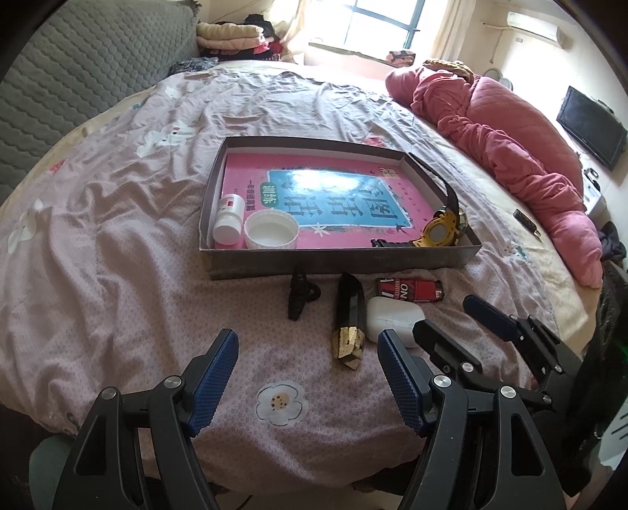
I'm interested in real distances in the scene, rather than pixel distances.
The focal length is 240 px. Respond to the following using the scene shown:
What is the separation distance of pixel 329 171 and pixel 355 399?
0.948 ft

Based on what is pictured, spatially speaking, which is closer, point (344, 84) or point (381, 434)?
point (381, 434)

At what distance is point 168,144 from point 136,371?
36.0cm

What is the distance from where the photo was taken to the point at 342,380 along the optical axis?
16.0 cm

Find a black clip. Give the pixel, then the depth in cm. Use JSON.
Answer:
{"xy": [300, 292], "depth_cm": 19.8}

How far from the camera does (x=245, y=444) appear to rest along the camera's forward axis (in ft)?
0.387

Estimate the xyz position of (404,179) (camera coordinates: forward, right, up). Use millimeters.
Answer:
(357, 156, 146)

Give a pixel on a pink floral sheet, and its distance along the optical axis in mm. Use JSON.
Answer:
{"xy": [118, 255], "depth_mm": 179}

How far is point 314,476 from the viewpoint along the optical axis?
4.65 inches

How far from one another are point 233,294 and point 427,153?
53.4cm

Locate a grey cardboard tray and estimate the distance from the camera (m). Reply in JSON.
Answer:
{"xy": [338, 259], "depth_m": 0.199}

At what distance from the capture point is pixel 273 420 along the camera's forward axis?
0.135 meters

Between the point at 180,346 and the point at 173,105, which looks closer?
the point at 180,346

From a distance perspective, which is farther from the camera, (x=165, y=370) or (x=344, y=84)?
(x=344, y=84)

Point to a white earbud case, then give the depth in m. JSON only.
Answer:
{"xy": [395, 320], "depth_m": 0.185}

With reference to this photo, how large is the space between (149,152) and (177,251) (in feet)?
0.773

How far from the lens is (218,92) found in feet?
1.685

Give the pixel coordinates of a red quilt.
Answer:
(522, 157)

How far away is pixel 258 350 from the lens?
0.163m

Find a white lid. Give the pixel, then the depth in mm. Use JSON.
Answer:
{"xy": [271, 234], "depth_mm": 213}

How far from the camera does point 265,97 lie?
521mm

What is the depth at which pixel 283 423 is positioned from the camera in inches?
5.34

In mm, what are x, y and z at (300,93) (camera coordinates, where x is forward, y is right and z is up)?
(589, -27, 526)
